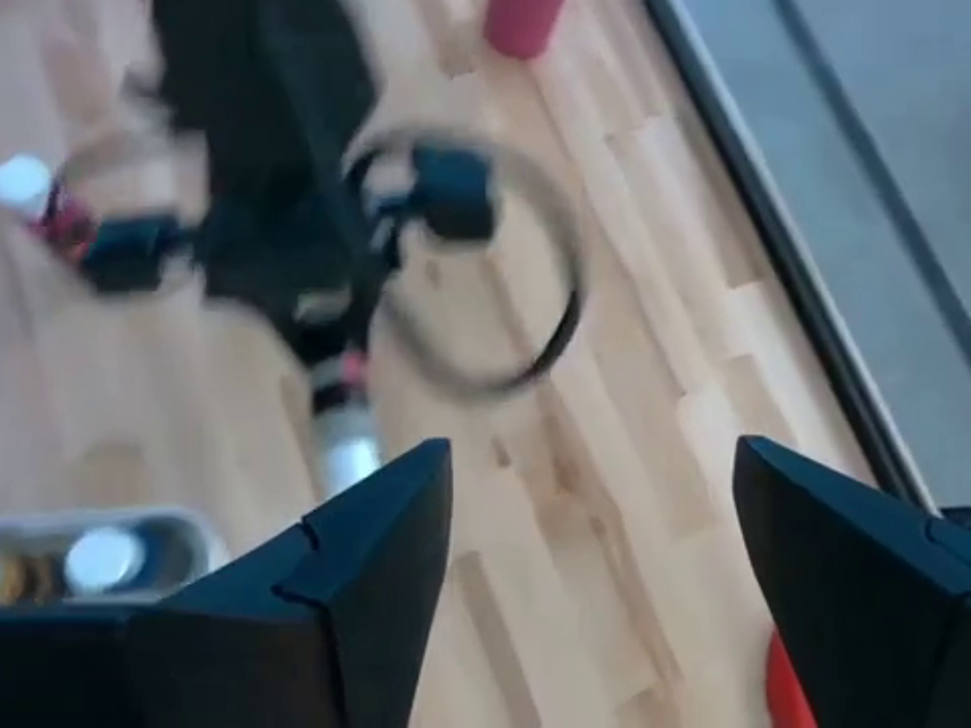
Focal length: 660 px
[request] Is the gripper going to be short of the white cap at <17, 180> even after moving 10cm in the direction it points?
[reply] yes
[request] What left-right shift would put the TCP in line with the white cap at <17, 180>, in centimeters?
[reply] Best guess: 29.5cm to the left.
